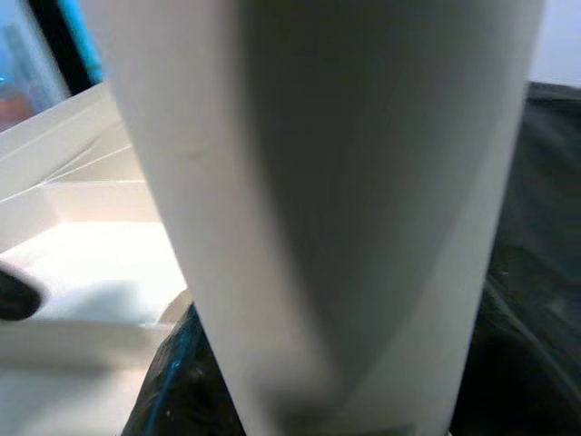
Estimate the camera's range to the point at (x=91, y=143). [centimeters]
33.7

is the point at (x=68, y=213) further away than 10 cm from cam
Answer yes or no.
Yes

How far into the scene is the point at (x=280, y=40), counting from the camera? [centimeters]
4.0

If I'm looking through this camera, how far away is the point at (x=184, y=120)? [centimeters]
4.6

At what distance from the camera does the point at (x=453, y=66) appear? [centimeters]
4.3

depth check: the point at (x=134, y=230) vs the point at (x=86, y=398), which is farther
point at (x=134, y=230)

